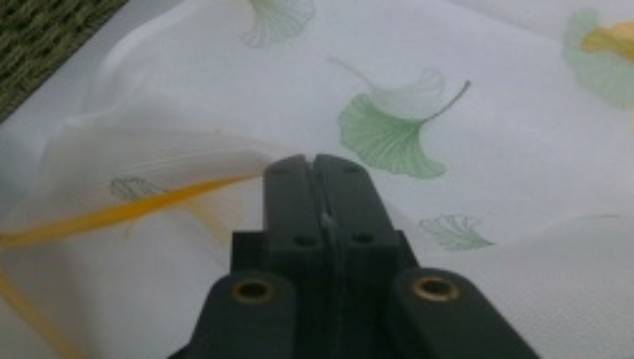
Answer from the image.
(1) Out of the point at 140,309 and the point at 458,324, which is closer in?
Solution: The point at 458,324.
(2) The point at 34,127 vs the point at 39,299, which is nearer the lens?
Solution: The point at 39,299.
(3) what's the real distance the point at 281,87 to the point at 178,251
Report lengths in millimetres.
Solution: Roughly 93 mm.
